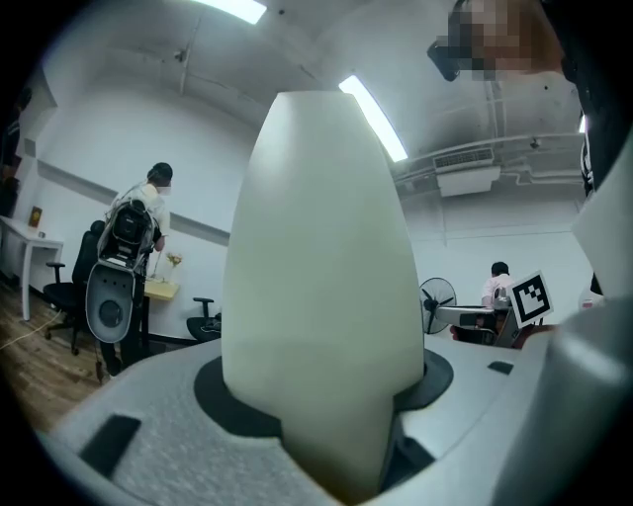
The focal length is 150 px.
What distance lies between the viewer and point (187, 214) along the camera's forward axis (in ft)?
4.11

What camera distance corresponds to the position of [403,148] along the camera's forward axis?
1441 millimetres

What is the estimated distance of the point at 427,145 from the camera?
5.701 ft

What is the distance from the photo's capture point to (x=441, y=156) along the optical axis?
4.866ft

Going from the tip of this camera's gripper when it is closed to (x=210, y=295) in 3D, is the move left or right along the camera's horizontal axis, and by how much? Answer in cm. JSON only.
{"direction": "left", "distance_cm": 127.1}

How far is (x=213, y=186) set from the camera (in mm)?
1415

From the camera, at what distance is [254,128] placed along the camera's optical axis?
5.550 ft

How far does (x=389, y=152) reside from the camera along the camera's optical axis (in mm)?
1561

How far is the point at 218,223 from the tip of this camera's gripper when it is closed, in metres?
1.82

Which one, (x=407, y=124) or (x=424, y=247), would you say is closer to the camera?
(x=407, y=124)

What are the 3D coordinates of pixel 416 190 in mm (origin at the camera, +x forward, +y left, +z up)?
(2459, -1873, 1208)

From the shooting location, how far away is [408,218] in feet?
8.30

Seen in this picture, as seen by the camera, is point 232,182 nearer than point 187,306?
No

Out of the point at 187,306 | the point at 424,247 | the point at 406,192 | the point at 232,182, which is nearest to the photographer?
the point at 187,306

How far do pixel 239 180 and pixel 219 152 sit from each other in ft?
1.47

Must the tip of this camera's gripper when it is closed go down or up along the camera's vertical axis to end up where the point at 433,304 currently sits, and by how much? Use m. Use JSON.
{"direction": "down", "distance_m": 0.634}

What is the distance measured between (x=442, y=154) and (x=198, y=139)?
3132 millimetres

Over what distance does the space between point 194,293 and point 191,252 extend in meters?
0.45

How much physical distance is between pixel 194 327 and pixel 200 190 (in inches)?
56.04

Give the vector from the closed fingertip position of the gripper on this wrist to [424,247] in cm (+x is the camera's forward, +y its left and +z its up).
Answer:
(210.3, -176.2, 14.2)

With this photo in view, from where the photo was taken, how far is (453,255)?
6.072 ft

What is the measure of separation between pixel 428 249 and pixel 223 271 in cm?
301.2

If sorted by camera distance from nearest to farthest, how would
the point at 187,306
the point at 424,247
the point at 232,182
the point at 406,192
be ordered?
the point at 187,306, the point at 232,182, the point at 424,247, the point at 406,192

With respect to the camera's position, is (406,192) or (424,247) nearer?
(424,247)

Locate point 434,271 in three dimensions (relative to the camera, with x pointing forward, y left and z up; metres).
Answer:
(2.004, -1.810, -0.291)

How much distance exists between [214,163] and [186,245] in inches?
39.48

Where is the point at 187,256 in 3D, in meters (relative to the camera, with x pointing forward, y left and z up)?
(1.322, 1.439, -0.040)
